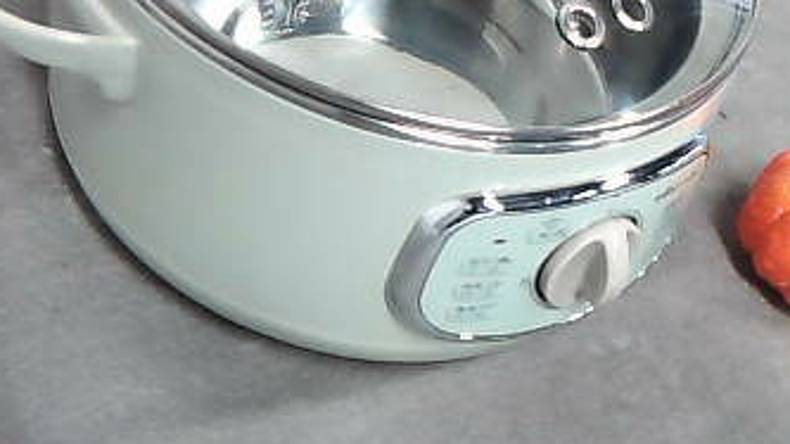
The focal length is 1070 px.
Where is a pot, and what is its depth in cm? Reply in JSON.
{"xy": [392, 36], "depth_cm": 49.9}
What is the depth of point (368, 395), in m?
0.398
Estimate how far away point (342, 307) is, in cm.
35.0
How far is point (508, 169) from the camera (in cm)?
30.8
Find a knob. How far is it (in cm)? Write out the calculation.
Location: (589, 269)
Endpoints: (538, 293), (634, 245)
Size in the image = √((634 − 538)² + (293 − 245)²) = 107 px
Actual size ≈ 3.5 cm
Depth = focal length × actual size ÷ size in the image = 1070 × 3.5 ÷ 107 = 35.0 cm
